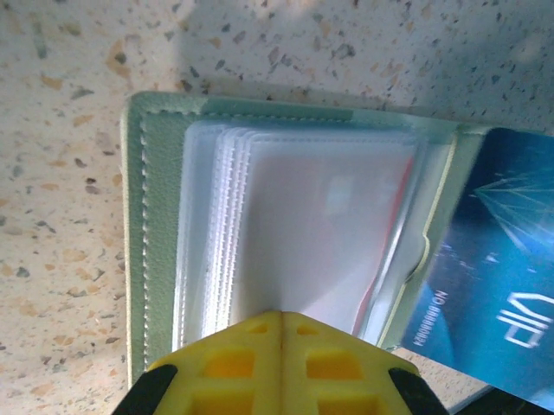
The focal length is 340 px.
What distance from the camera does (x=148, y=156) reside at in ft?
0.209

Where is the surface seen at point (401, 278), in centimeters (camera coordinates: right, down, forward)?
(4.8, 2.8, 13.1)

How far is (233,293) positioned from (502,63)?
0.122 metres

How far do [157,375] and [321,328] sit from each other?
3.7 centimetres

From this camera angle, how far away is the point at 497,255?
0.100m

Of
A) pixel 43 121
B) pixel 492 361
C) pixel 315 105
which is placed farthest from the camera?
pixel 492 361

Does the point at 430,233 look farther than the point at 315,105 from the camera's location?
Yes

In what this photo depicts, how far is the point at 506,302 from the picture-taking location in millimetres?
101

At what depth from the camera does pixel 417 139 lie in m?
0.099

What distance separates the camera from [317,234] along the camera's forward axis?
0.089 metres

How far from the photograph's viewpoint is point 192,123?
2.58 inches

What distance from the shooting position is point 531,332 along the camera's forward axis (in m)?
0.101

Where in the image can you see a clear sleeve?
(307, 233)

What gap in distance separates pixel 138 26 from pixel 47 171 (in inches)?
1.27

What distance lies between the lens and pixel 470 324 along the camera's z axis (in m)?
0.109

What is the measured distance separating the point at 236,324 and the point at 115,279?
3.1cm

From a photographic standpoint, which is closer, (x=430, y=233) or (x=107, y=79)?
(x=107, y=79)

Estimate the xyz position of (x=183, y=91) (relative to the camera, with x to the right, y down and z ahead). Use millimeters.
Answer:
(-20, -24, 70)
